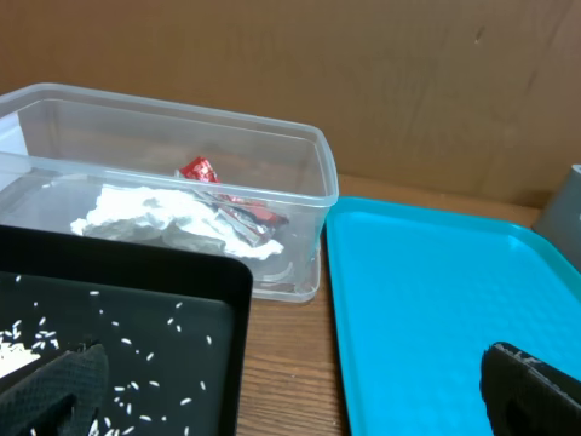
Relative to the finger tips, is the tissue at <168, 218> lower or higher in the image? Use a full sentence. The tissue at <168, 218> is higher in the image.
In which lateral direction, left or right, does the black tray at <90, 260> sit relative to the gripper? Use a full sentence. With respect to the fingers, the black tray at <90, 260> is located on the left.
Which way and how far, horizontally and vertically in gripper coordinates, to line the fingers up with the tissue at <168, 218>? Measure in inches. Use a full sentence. The alignment correction needed for the tissue at <168, 218> in the gripper's own frame is 4.0 inches to the left and 2.6 inches down.
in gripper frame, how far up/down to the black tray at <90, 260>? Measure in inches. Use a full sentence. The up/down offset of the black tray at <90, 260> from the tool axis, in the end effector's frame, is 3.8 inches down.
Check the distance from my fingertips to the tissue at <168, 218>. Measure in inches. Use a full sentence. The tissue at <168, 218> lies roughly 9.6 inches from the fingertips.
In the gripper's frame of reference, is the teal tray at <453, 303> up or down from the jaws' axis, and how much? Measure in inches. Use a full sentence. For the arm to point straight at the teal tray at <453, 303>, its up/down shift in the tool frame is 6.9 inches down.
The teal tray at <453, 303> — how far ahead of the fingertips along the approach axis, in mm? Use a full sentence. For the fingertips to be even with the teal tray at <453, 303>, the arm must advance 245 millimeters.
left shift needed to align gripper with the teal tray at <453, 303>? no
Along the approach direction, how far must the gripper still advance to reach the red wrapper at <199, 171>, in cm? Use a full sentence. The approach depth from the fingertips to the red wrapper at <199, 171> is about 33.3 centimeters.
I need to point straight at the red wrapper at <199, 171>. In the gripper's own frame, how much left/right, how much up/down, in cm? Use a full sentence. To center the red wrapper at <199, 171> on the tool axis, the gripper moves 10.5 centimeters to the left and 6.8 centimeters down.
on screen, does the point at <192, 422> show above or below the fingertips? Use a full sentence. The point at <192, 422> appears below the fingertips in the frame.
